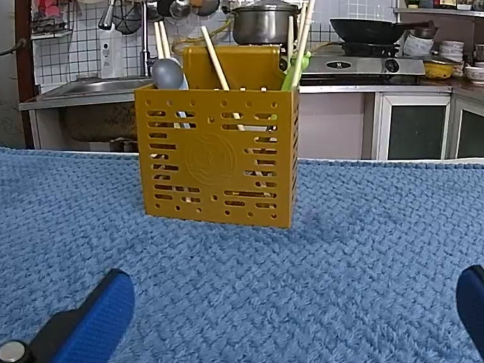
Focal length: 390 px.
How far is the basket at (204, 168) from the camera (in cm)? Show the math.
True size ≈ 12.8 cm
Edge pixels: (216, 89), (216, 222)
Size in the image = 222 − 89 = 133 px
Depth = focal length × true size ÷ size in the image = 390 × 12.8 ÷ 133 = 37.5 cm
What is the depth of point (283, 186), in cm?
36.1
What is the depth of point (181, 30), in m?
1.612
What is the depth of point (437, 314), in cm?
24.9
